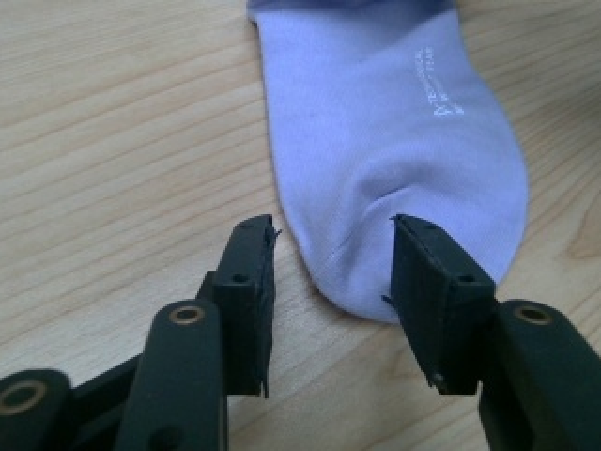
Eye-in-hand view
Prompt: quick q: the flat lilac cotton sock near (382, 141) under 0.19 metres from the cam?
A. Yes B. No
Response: A

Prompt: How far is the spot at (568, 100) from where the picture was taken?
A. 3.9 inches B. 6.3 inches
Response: B

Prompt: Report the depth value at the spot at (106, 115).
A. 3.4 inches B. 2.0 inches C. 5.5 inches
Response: C

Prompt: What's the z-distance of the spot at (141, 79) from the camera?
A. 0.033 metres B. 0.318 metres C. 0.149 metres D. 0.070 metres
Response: C

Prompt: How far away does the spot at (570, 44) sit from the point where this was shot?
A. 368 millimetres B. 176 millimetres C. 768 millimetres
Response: B

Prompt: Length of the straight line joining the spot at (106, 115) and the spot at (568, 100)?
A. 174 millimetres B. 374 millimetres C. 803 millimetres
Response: A

